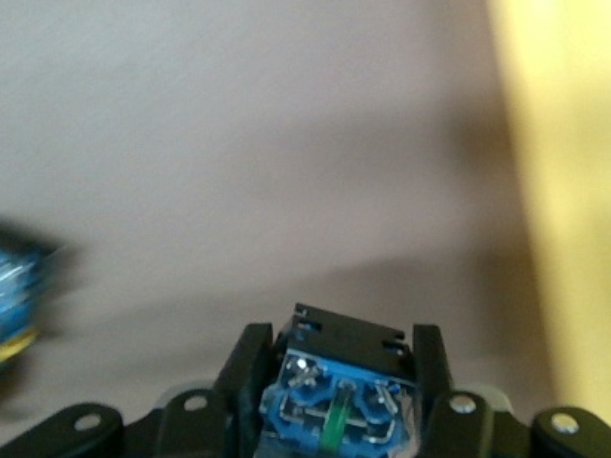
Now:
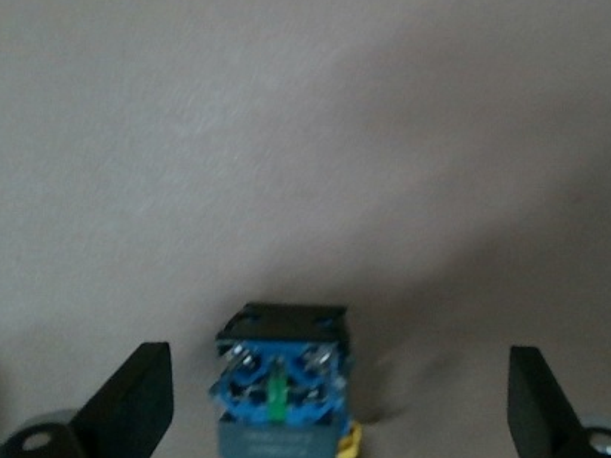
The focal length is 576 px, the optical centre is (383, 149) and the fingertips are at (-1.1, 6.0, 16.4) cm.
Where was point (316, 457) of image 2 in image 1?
out of view
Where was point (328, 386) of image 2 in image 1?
[7, 298]
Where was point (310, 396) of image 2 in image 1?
out of view
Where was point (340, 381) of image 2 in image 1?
[21, 298]
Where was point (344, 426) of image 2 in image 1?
[12, 333]
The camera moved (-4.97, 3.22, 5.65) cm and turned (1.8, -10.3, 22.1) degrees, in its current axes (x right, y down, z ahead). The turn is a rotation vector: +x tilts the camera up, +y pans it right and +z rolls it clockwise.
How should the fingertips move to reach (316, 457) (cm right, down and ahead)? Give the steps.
Same point in image 1: out of view, so can't triangulate
Depth by eye ≈ 15.5 cm
Right of the camera = (x − centre x) × depth ÷ focal length = (316 − 383) × 15.5 ÷ 576 = -1.8 cm
Down from the camera = (y − centre y) × depth ÷ focal length = (457 − 149) × 15.5 ÷ 576 = 8.3 cm
From the fingertips = (right, down, depth) − fingertips = (-1.8, 8.3, 15.5) − (-1.1, 6.0, 16.4) = (-0.7, 2.3, -0.9) cm
If I closed now, would that point be between the fingertips? no
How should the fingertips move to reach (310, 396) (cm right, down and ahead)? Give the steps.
Same point in image 1: out of view, so can't triangulate
Depth by eye ≈ 15.4 cm
Right of the camera = (x − centre x) × depth ÷ focal length = (310 − 383) × 15.4 ÷ 576 = -2.0 cm
Down from the camera = (y − centre y) × depth ÷ focal length = (396 − 149) × 15.4 ÷ 576 = 6.6 cm
From the fingertips = (right, down, depth) − fingertips = (-2.0, 6.6, 15.4) − (-1.1, 6.0, 16.4) = (-0.9, 0.6, -1.0) cm
If I closed now, would that point be between the fingertips? yes
